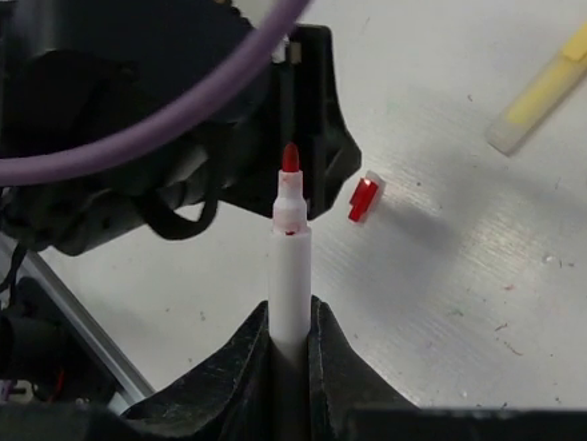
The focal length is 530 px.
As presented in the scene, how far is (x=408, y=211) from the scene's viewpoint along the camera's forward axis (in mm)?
403

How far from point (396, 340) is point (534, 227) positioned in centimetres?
12.5

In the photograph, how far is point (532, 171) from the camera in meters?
0.364

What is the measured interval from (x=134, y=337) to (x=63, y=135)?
15.21 inches

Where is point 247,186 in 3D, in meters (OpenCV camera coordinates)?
(-0.025, -0.018, 0.288)

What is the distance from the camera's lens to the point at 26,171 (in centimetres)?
13.7

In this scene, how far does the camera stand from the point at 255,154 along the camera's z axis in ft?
0.878

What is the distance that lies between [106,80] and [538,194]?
1.008ft

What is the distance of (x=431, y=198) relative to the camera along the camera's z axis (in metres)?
0.397

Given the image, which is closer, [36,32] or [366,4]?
[36,32]

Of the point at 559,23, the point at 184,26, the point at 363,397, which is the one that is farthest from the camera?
the point at 559,23

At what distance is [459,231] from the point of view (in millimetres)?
379

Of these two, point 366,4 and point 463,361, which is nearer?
point 463,361

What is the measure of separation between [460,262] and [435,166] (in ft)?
0.256

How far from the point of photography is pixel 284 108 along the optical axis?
10.19 inches

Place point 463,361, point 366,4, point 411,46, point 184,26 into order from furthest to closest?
point 366,4
point 411,46
point 463,361
point 184,26

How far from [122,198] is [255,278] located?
0.266 metres

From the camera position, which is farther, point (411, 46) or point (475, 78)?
point (411, 46)

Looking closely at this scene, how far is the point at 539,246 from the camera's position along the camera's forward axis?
34.9 cm

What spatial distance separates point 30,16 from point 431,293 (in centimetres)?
31.0

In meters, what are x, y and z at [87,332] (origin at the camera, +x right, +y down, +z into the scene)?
(-0.211, 0.114, 0.537)

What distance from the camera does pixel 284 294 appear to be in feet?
0.366

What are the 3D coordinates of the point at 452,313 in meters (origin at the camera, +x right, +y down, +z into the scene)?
(0.113, 0.066, 0.366)
